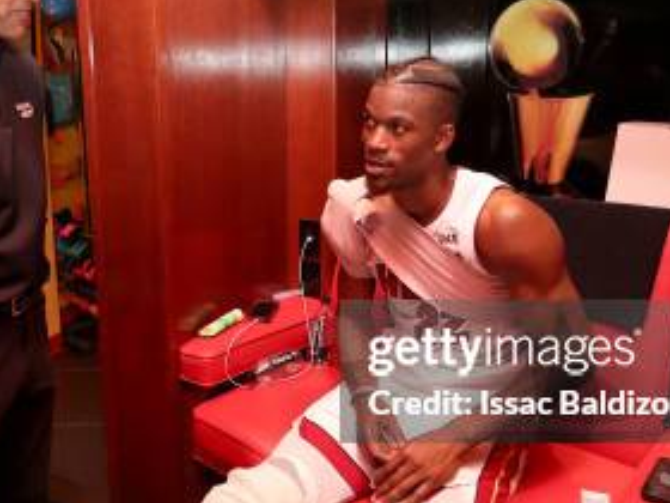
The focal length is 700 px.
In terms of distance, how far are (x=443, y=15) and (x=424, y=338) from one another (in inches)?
42.9

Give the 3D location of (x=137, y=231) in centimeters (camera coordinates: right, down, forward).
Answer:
(-55, -6, 187)

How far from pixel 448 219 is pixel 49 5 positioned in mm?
2175

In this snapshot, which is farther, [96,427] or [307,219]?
[96,427]

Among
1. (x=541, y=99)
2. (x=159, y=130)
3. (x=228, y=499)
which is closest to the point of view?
(x=228, y=499)

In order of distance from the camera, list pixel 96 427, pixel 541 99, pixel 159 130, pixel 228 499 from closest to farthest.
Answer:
pixel 228 499
pixel 159 130
pixel 541 99
pixel 96 427

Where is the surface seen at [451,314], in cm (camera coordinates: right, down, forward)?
(26, 14, 173)

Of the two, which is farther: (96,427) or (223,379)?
(96,427)

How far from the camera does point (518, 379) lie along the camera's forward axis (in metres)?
1.64

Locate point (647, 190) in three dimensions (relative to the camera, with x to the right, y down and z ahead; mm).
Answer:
(766, -161, 1929)

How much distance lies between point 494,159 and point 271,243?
73 cm

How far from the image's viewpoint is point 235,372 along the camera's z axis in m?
1.93

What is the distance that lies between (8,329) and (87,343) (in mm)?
2418

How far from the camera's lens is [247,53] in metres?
2.02

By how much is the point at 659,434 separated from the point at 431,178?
2.52 feet

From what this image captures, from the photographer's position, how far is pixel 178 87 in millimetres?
1790

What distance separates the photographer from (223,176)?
2.00 metres

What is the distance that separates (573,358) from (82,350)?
8.95 feet

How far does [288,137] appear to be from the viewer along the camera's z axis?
7.36 feet

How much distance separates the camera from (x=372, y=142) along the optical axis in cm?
164

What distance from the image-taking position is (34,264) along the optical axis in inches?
55.7

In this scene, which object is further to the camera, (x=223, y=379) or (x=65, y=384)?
(x=65, y=384)

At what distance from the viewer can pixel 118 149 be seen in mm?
1836
